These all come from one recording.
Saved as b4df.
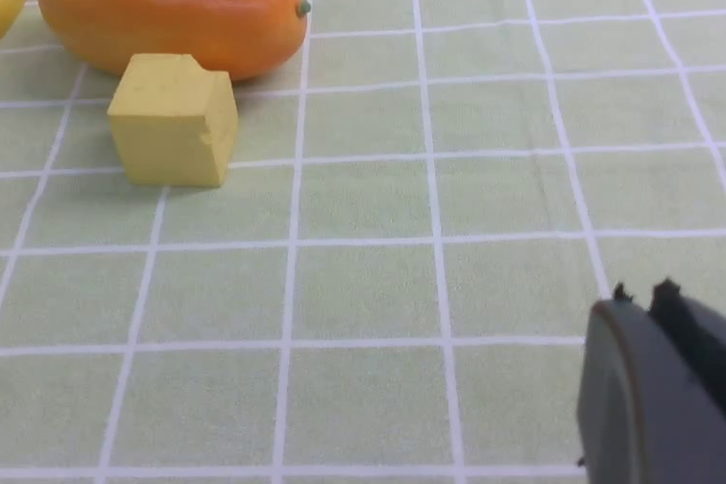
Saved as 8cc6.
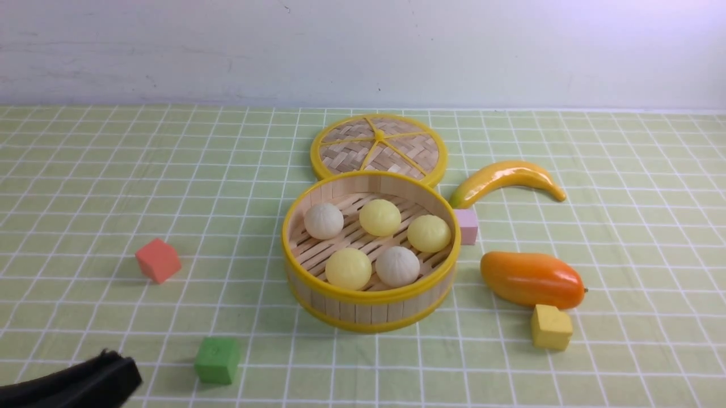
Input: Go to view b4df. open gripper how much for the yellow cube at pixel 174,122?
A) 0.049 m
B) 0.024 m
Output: A)
